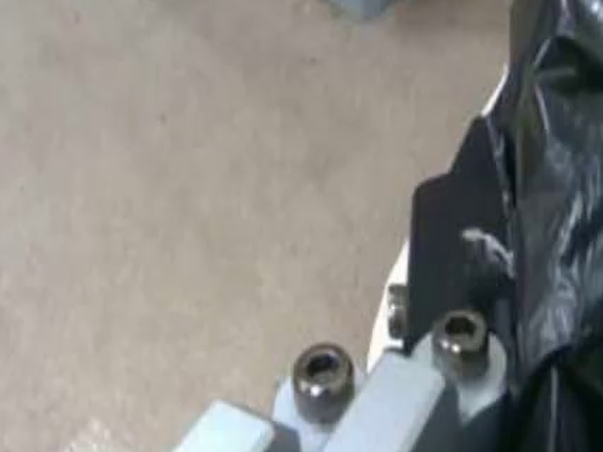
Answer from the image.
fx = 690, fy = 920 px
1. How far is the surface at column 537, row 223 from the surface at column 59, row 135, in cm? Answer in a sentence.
Going straight from the surface at column 537, row 223 to the surface at column 59, row 135 covers 60.8 centimetres.
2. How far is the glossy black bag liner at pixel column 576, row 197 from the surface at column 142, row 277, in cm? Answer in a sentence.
Going straight from the glossy black bag liner at pixel column 576, row 197 to the surface at column 142, row 277 covers 50.7 centimetres.
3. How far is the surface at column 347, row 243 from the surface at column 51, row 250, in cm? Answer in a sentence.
Going straight from the surface at column 347, row 243 to the surface at column 51, row 250 covers 24.0 centimetres.
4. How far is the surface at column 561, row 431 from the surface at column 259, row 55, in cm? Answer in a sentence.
Going straight from the surface at column 561, row 431 to the surface at column 259, row 55 covers 58.9 centimetres.
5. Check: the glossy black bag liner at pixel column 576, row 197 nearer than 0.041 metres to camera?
no
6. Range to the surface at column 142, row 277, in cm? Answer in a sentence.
In this image, the depth of the surface at column 142, row 277 is roughly 57.6 centimetres.
